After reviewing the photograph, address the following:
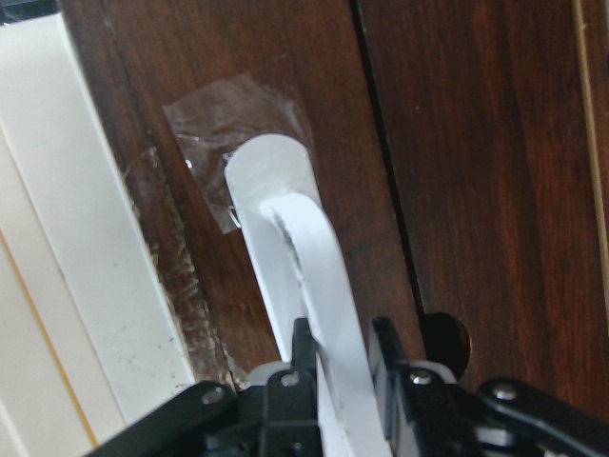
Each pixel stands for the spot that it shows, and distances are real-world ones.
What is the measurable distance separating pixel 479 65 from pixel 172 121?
120mm

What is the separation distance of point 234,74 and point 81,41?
4.6 centimetres

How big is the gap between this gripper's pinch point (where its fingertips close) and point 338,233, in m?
0.038

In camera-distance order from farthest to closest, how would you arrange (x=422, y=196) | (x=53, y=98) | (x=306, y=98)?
(x=422, y=196)
(x=306, y=98)
(x=53, y=98)

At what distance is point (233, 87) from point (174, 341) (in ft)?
0.302

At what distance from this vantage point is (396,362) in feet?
0.393

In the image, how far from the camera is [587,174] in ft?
0.660

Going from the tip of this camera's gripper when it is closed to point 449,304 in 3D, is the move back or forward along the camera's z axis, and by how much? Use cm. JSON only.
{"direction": "forward", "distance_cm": 3.2}

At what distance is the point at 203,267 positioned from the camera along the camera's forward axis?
0.507ft

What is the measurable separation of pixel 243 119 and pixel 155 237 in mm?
49

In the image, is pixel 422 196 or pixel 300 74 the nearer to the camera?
pixel 300 74

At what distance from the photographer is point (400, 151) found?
0.173 meters

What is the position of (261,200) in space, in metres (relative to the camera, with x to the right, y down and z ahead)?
(-0.017, -0.009, 0.151)

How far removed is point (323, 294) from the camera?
131 mm

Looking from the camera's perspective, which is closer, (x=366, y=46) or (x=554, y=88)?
(x=366, y=46)

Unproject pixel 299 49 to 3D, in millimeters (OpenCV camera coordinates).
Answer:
(-4, -62, 154)

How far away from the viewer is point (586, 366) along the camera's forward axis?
0.220 m

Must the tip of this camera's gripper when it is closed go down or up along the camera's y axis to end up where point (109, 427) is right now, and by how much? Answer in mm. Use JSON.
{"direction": "down", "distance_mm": 34}

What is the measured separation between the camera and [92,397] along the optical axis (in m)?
0.156

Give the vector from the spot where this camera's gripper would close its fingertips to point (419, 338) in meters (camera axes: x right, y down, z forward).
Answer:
(0.034, 0.009, 0.030)

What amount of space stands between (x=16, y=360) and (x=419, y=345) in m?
0.149

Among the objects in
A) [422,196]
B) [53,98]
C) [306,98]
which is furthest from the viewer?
[422,196]

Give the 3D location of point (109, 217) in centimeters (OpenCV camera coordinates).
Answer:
(-6.7, -0.3, 14.8)

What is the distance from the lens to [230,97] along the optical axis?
0.149 m

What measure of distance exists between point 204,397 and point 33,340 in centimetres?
8.2

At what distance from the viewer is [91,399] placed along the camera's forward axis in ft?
0.512

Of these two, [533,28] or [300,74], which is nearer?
[300,74]
